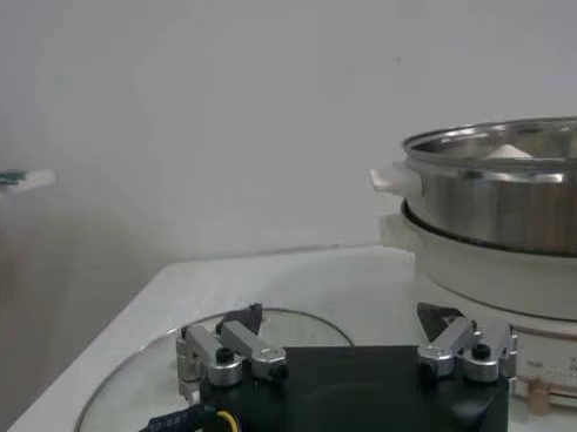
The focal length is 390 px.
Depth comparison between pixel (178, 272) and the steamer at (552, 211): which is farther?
pixel (178, 272)

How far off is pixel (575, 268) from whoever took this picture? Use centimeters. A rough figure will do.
26

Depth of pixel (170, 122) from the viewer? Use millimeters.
696

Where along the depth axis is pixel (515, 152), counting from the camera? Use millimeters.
428

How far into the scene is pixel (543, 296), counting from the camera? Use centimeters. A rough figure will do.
28

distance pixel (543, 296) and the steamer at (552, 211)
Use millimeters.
71

